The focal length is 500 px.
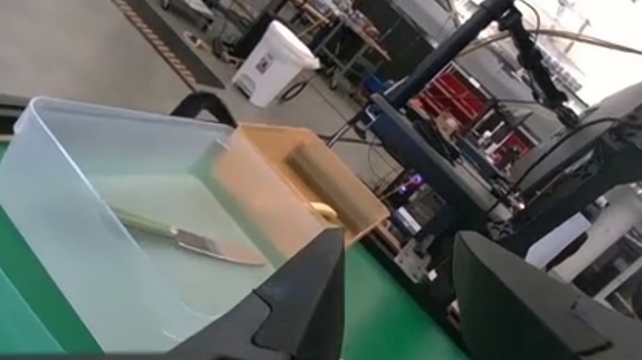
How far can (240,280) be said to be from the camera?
0.475m

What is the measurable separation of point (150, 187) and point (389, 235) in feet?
1.663

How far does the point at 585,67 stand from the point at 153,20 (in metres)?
3.551

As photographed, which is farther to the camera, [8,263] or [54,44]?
[54,44]

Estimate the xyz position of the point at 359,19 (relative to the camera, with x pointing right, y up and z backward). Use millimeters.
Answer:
(400, 1641, -5050)

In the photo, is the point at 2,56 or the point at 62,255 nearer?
the point at 62,255

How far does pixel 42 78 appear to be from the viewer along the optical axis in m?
2.317

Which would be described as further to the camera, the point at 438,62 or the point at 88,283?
the point at 438,62

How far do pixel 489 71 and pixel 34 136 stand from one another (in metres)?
4.258

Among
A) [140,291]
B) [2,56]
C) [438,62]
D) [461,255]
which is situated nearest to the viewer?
[461,255]

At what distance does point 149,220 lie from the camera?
433 mm

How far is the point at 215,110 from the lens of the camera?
0.690m

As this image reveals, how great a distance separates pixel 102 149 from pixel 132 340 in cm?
19.1

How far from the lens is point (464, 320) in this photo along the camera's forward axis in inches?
3.81

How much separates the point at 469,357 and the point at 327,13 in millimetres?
4781

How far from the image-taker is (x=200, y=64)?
3.894m

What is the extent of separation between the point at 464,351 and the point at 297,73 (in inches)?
138.38

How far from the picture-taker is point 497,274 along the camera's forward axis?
81 millimetres

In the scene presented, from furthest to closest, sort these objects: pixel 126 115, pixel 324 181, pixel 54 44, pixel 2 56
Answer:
1. pixel 54 44
2. pixel 2 56
3. pixel 324 181
4. pixel 126 115

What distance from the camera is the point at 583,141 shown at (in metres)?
1.028

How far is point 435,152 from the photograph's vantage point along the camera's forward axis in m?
1.210

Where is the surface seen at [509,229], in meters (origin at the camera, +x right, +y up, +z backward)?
(0.276, -0.072, -0.717)

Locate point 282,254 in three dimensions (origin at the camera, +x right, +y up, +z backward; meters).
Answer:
(-0.041, -0.080, -0.551)
